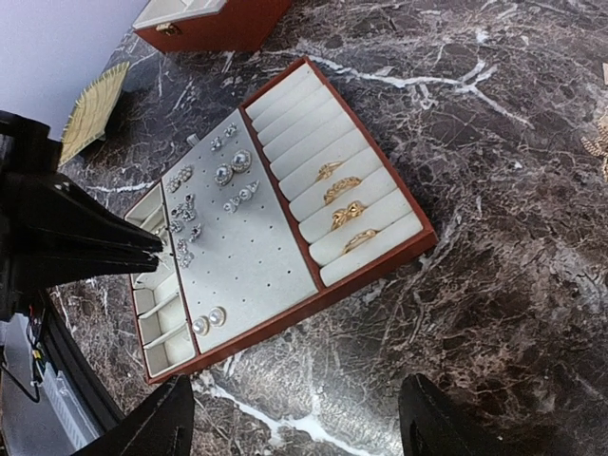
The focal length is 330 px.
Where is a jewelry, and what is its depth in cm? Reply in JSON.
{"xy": [349, 182], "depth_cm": 16.2}
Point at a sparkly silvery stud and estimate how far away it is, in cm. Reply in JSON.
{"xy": [241, 161], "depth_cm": 20.3}
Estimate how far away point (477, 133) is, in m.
0.157
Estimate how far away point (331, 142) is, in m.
0.178
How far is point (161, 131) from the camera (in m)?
0.324
